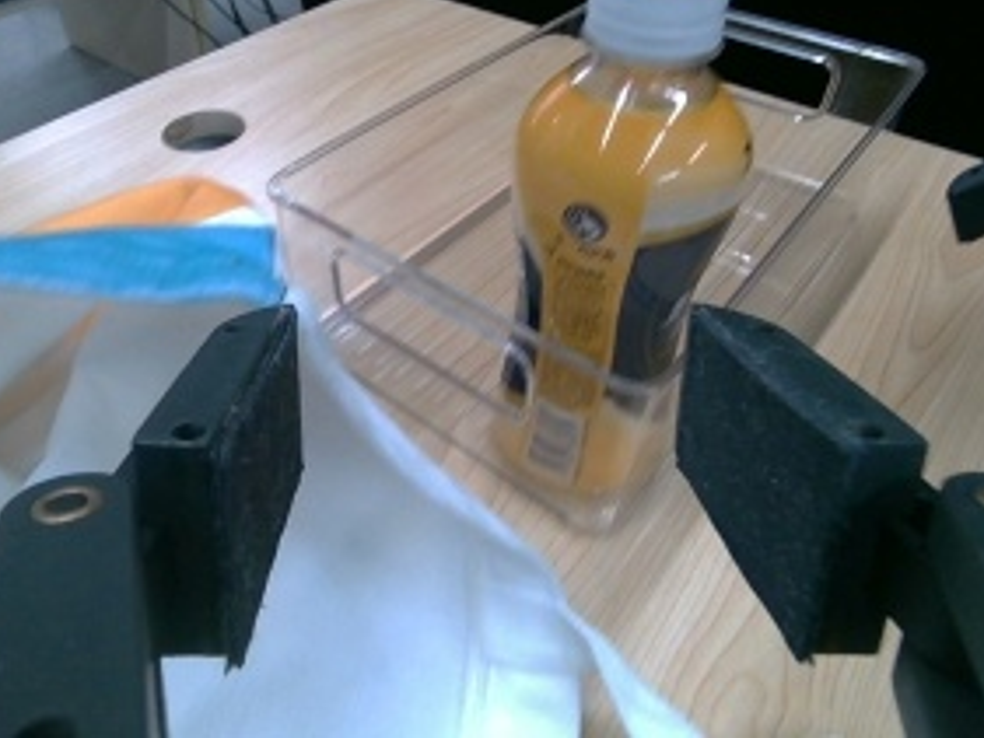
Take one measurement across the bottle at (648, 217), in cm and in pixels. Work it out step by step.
Physical size: about 5.2 cm
Edge pixels: (517, 209), (726, 223)
Size in pixels = sqrt((726 - 517)^2 + (223 - 209)^2) = 209 px
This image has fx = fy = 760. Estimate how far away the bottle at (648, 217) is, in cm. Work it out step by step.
Distance from the camera = focal length * physical size / size in pixels = 760 * 5.2 / 209 = 18.9 cm
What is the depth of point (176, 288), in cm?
14.7
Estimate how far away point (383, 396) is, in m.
0.30
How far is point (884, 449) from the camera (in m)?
0.07
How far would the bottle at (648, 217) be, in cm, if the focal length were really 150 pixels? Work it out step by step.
Distance from the camera = focal length * physical size / size in pixels = 150 * 5.2 / 209 = 3.7 cm
